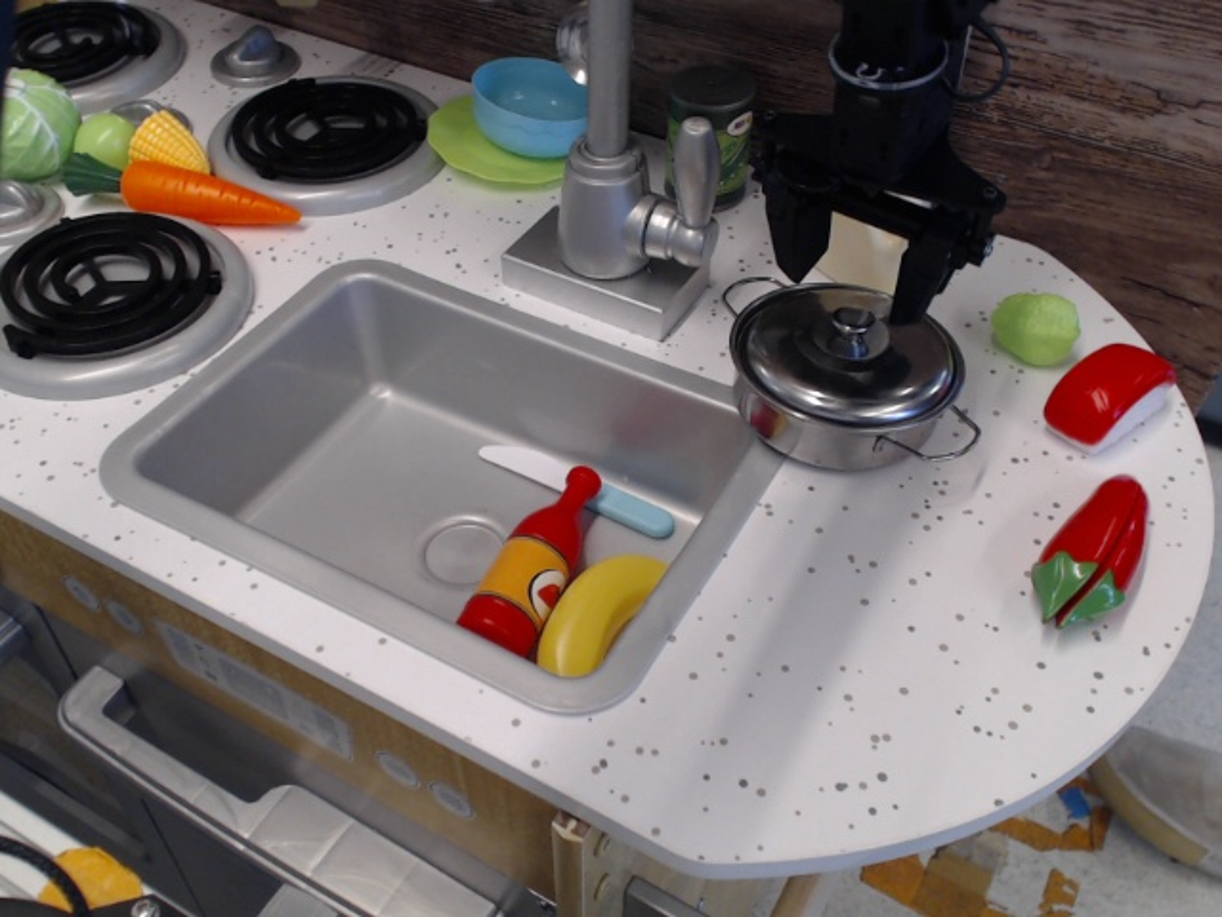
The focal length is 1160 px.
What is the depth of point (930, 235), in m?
0.432
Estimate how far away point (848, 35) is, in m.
0.395
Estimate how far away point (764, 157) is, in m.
0.471
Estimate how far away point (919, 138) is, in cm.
42.5
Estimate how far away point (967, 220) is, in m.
0.436
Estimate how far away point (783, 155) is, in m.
0.460
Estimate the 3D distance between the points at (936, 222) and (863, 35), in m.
0.078
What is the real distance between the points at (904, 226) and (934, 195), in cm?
2.5
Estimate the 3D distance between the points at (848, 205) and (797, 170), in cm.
2.4
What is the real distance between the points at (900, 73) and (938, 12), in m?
0.022
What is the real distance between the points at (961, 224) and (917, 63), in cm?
6.7
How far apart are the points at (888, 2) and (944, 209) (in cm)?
8.6
